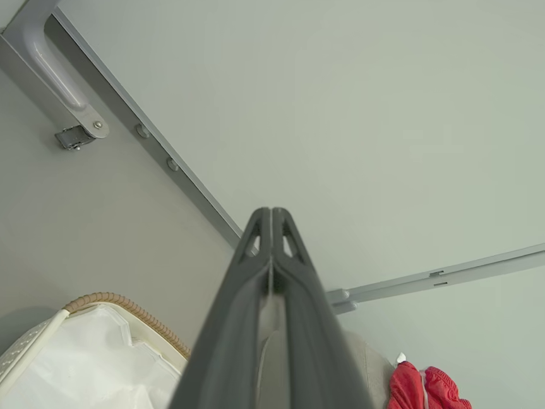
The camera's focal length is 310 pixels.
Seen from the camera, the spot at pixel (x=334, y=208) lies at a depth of 29in.
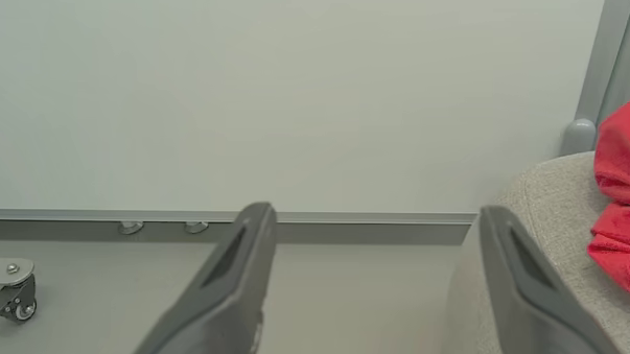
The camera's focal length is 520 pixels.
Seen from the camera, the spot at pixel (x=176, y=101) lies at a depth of 27in.
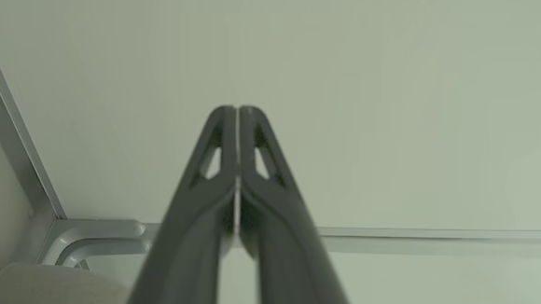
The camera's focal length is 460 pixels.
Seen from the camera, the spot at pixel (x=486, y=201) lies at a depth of 33in.
